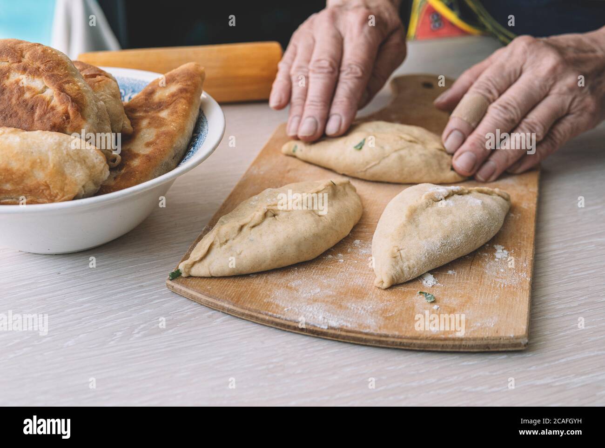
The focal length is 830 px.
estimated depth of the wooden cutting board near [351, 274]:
56.9 cm.
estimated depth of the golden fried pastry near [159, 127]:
59.1 cm.
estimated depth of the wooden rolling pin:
81.8 cm.
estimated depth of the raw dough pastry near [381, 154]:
67.7 cm.
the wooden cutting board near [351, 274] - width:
23.0 cm.
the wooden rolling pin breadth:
4.5 cm.
